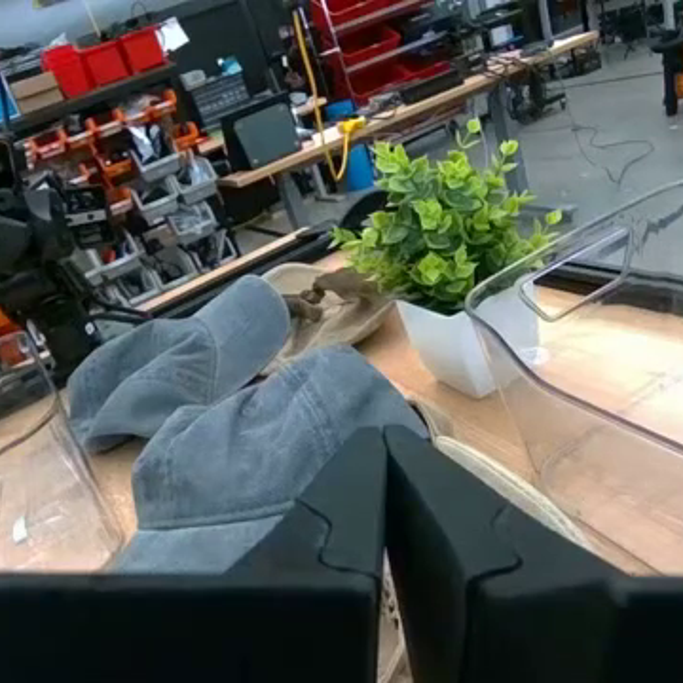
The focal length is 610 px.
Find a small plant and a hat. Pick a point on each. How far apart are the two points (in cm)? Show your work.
Small plant: pixel (441, 239), depth ≈ 34.6 cm
Hat: pixel (184, 361), depth ≈ 49.0 cm
Difference in the image plane ≈ 18.9 cm
Depth difference = 49.0 − 34.6 = 14.4 cm
Distance = √(difference in the image plane² + depth difference²) = √(18.9² + 14.4²) = 23.8 cm
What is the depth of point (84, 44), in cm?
225.1
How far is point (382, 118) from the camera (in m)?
2.597
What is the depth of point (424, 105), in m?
2.606
